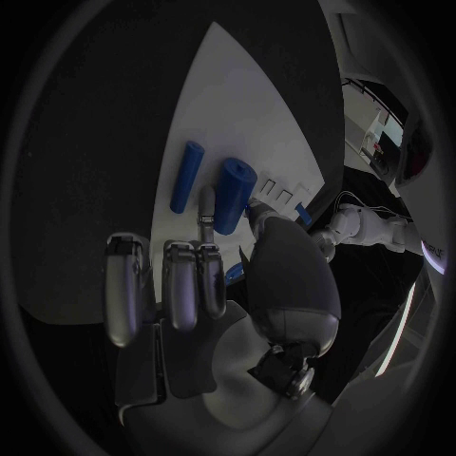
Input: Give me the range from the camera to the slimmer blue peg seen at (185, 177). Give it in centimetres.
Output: The depth of the slimmer blue peg seen at (185, 177) is 8.7 cm.
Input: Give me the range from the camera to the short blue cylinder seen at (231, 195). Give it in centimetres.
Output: The depth of the short blue cylinder seen at (231, 195) is 10.6 cm.
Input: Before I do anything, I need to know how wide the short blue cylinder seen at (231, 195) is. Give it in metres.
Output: A gripper closing on the short blue cylinder seen at (231, 195) needs an opening of about 0.030 m.
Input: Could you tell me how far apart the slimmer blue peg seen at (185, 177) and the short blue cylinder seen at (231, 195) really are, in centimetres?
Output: From the slimmer blue peg seen at (185, 177) to the short blue cylinder seen at (231, 195) it is 3.9 cm.
